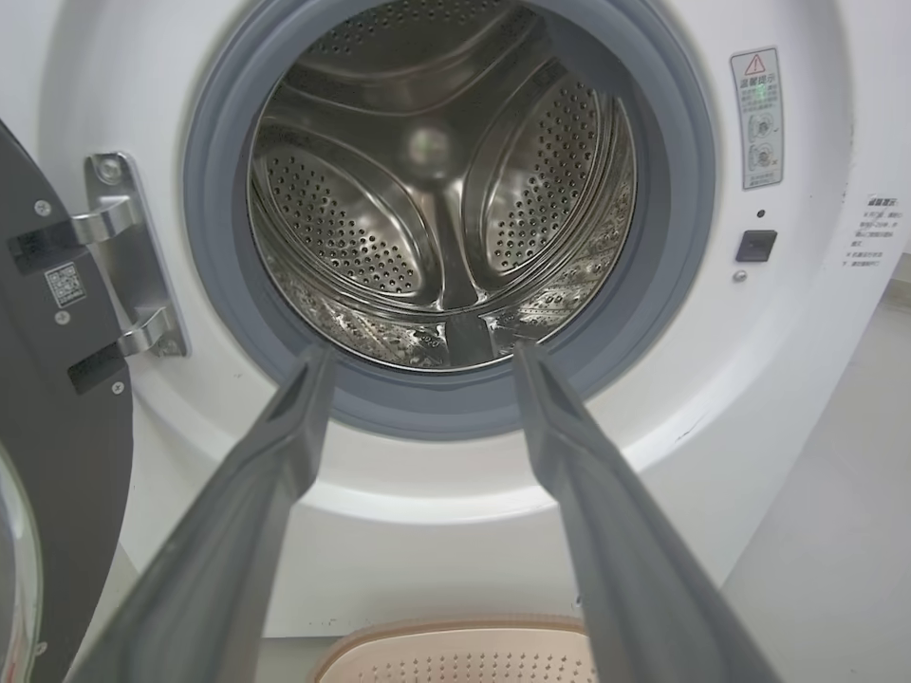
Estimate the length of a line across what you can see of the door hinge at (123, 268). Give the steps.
Physical size ≈ 12.4 cm
Opposite edges: (90, 155), (148, 350)
Size in pixels = √((148 - 90)² + (350 - 155)²) = 203 px
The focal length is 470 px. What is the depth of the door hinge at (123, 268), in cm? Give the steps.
Distance = focal length × physical size / size in pixels = 470 × 12.4 / 203 = 28.7 cm
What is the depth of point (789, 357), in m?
0.34
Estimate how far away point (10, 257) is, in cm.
22.3
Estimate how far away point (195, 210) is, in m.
0.29
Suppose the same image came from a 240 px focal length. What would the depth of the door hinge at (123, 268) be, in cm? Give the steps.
Distance = focal length × physical size / size in pixels = 240 × 12.4 / 203 = 14.7 cm
